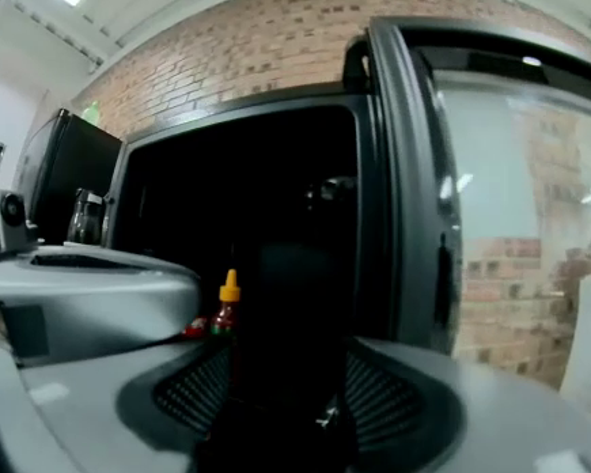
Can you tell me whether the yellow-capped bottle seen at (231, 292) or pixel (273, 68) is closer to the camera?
The yellow-capped bottle seen at (231, 292).
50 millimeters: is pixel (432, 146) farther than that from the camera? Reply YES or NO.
YES.
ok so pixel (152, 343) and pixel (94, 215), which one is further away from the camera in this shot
Pixel (94, 215).
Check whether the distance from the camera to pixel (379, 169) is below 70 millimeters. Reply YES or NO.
NO.
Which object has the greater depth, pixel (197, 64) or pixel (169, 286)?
Pixel (197, 64).
